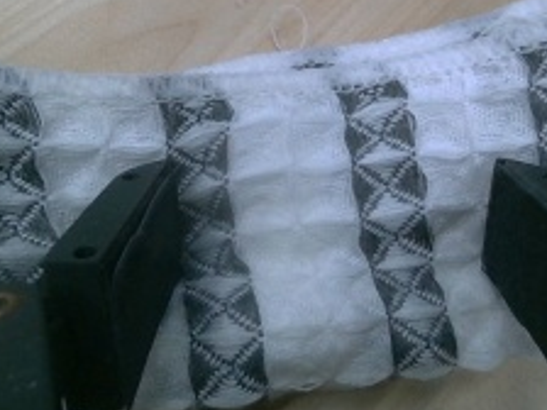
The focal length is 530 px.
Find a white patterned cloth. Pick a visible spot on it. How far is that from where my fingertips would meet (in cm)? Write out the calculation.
Where the fingertips would meet: pixel (328, 198), depth ≈ 11.4 cm
White patterned cloth: pixel (335, 145), depth ≈ 9.8 cm
Forward = object depth − fingertip depth = 9.8 − 11.4 = -1.6 cm
Right of the fingertips ≈ 0.0 cm
Down from the fingertips ≈ -1.1 cm
Total distance = √(forward² + right² + down²) = √((-1.6)² + 0.0² + (-1.1)²) = 1.9 cm
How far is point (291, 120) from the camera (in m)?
0.100
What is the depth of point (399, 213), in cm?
9.6
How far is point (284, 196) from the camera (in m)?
0.096
